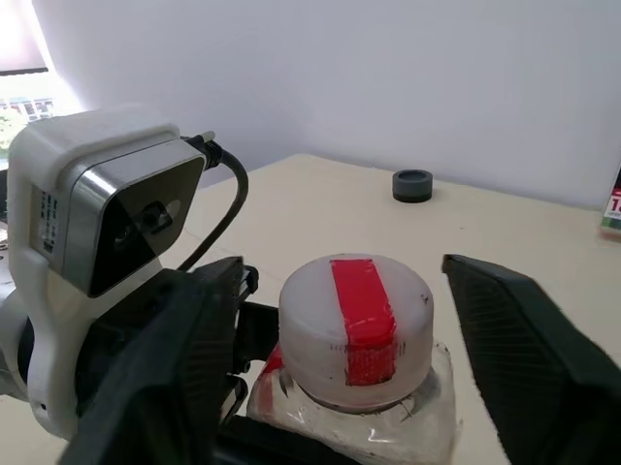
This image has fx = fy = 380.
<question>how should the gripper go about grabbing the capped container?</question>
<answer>close the fingers evenly on both sides of the lid and squeeze gently so the clear body below doesn't get crushed.</answer>
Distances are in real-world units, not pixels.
<question>I'd like to know the distance between point (300, 283) and point (423, 291). Round it. Don't use digits.</question>
<answer>One inch</answer>
<question>Find the distance between point (385, 341) and point (526, 318). Round it. Don't use digits.</question>
<answer>One inch</answer>
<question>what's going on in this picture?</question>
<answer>a gripper's dark fingers are on either side of a clear container with a whitish lid, with a camera mounted to the left and a pale table behind.</answer>
<question>Estimate how far the cap near (356, 325) lies from point (318, 266) in the physical scene. Round it. Don't use digits.</question>
<answer>One inch</answer>
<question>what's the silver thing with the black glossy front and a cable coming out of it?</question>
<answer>it looks like a camera held in a white mount.</answer>
